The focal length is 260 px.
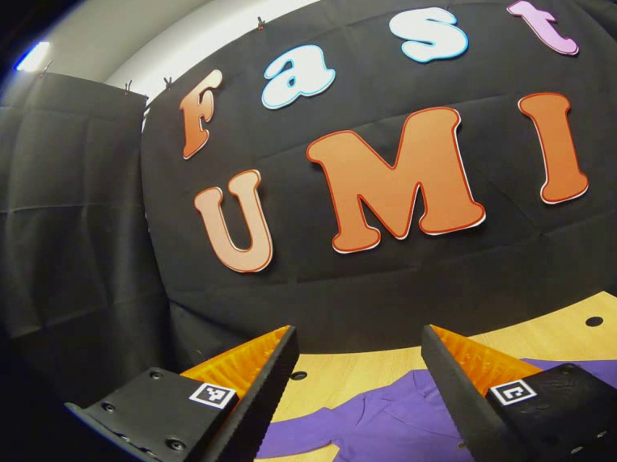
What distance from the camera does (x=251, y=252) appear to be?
80.0 cm

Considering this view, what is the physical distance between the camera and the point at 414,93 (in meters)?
0.518

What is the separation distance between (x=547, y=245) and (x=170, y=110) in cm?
150.5

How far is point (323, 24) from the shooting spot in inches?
23.22

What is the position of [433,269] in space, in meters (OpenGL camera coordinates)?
(0.314, -0.115, -0.596)

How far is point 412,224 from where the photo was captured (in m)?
0.588

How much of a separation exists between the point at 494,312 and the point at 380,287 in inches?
14.01

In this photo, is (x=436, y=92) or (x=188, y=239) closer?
(x=436, y=92)

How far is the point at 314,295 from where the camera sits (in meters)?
0.746

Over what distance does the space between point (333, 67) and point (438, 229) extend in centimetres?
58.9

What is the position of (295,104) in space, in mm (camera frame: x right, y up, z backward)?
(-53, 410, -667)

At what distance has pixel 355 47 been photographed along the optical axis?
1.834ft

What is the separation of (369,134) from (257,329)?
80.8cm

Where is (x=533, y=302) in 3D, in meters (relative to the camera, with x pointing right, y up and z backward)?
(0.633, -0.255, -0.514)

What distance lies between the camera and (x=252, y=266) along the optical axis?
0.810m

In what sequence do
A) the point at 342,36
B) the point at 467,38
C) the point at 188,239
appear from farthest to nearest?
1. the point at 188,239
2. the point at 342,36
3. the point at 467,38

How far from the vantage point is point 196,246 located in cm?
91.0

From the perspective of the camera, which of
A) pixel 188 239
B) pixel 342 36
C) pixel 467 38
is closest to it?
pixel 467 38

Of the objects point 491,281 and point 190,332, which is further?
point 190,332

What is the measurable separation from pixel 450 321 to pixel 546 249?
359mm

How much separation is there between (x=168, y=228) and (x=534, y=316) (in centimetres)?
135.5

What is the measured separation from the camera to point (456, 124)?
0.486 m
